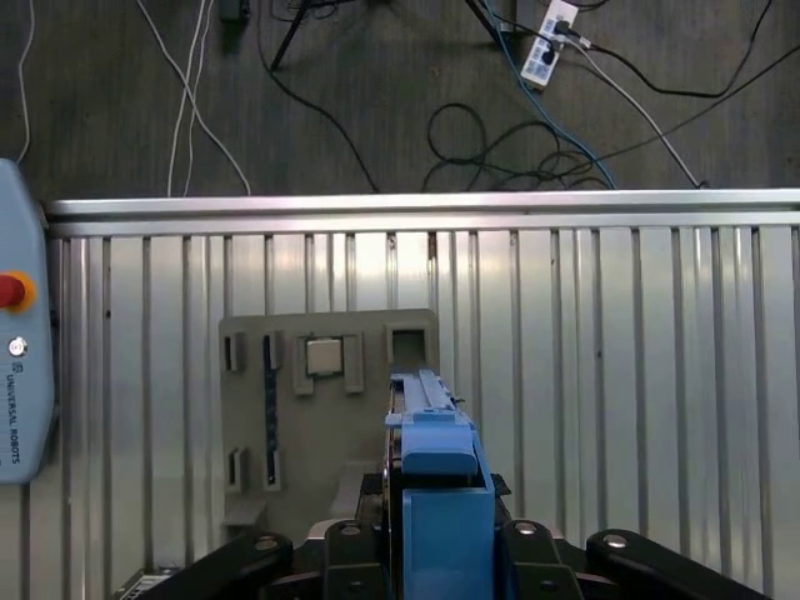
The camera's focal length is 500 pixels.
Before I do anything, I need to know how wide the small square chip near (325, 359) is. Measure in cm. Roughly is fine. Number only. 3
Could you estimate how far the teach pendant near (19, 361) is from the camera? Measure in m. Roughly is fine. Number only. 0.44
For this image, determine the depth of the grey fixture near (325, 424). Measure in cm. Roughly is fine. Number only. 47
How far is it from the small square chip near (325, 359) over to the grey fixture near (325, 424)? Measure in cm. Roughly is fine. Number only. 6
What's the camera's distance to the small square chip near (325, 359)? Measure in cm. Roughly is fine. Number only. 46
